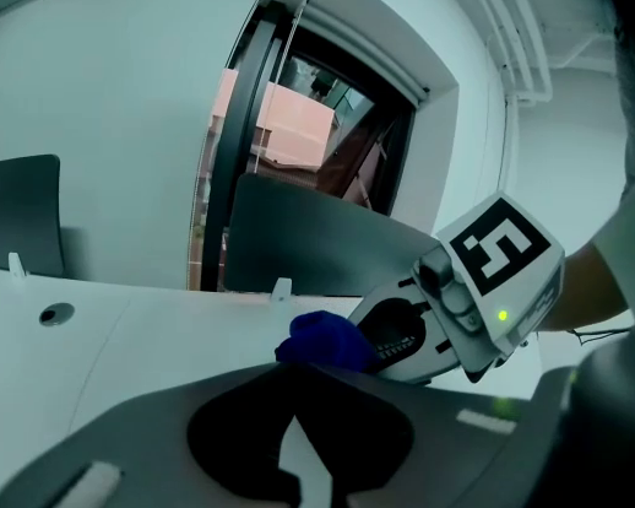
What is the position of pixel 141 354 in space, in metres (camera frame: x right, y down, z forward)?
(-0.237, 0.132, 0.165)

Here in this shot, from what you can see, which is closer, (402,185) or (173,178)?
(173,178)

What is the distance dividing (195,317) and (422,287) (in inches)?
13.46

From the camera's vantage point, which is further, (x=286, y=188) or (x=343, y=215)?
(x=343, y=215)

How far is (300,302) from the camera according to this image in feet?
1.458

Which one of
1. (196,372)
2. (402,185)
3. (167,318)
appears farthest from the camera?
(402,185)

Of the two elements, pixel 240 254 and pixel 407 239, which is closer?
pixel 240 254

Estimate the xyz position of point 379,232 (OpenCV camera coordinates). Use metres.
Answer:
(0.165, -0.058, 0.492)

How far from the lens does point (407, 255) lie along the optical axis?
59.0 cm

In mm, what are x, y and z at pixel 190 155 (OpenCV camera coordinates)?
(-312, -260, 385)

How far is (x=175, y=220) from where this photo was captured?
0.410 m

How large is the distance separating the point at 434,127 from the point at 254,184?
0.922m

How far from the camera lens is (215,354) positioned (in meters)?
0.221

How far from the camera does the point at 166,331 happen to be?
22.0 cm

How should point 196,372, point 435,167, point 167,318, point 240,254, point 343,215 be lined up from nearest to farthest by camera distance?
point 196,372 < point 167,318 < point 240,254 < point 343,215 < point 435,167

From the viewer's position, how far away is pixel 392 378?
4.84 inches

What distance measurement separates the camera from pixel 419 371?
0.380ft

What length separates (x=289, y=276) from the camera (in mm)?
413

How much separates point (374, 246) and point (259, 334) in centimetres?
36.7

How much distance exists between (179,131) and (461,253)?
587 mm

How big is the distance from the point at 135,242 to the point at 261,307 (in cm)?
39.9

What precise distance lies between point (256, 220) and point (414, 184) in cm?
80.6

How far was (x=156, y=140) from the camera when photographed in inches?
12.93
